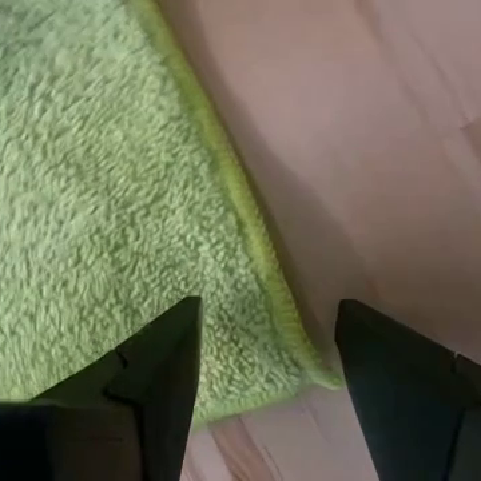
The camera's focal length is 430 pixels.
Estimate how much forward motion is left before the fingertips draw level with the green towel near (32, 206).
Around 2.3cm forward.

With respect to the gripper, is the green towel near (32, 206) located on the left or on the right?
The green towel near (32, 206)? left.

